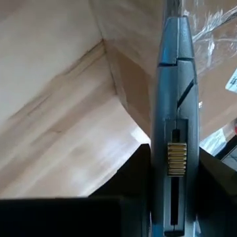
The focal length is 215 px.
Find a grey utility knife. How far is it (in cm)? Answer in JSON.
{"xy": [174, 79], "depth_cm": 7.8}
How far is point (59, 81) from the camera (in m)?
0.17
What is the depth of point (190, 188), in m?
0.08
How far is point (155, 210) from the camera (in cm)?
8.0
